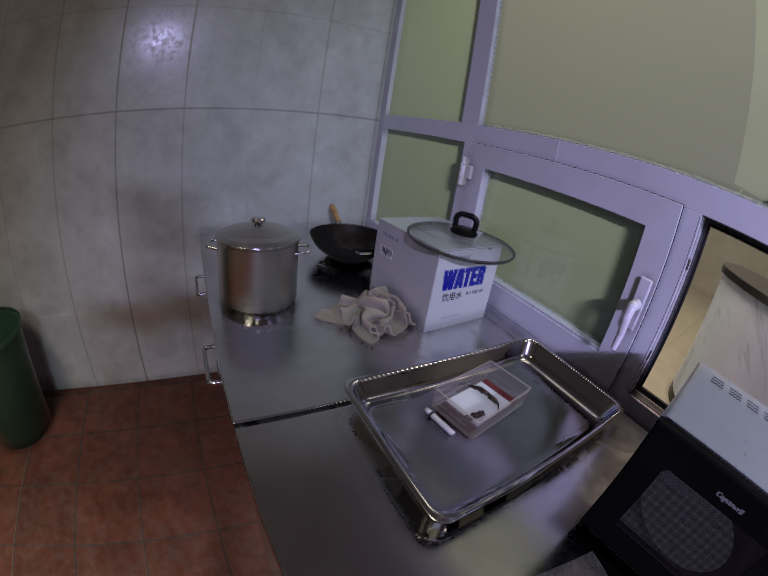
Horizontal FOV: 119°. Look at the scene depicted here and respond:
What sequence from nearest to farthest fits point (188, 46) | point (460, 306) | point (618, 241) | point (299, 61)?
point (618, 241), point (460, 306), point (188, 46), point (299, 61)

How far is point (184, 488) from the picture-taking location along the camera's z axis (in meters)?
1.170

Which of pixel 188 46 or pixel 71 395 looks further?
pixel 71 395

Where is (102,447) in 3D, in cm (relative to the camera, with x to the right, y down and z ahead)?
(-126.0, 71.4, 120.2)

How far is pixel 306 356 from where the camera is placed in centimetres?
83.7

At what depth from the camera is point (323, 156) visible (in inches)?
64.66

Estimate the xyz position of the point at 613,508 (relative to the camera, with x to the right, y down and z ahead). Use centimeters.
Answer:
(35.4, 34.0, 41.9)

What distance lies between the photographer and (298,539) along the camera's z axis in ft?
1.411

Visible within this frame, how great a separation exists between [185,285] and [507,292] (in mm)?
1410

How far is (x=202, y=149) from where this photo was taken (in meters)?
1.360

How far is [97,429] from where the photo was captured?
1276 mm

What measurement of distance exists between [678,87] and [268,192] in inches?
62.34

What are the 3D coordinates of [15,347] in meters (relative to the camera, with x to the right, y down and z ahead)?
(-1.523, 0.246, 0.962)

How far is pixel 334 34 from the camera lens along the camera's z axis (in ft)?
4.540

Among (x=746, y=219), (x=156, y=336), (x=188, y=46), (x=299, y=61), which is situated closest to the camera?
(x=746, y=219)

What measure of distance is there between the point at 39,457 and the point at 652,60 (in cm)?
257.9

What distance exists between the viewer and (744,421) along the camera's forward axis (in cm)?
35.6

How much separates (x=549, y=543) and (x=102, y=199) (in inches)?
71.99

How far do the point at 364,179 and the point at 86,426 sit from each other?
1866 millimetres

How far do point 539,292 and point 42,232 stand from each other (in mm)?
1977

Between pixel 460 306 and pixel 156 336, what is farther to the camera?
pixel 156 336

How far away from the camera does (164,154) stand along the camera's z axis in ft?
4.215

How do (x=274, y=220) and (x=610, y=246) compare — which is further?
(x=274, y=220)
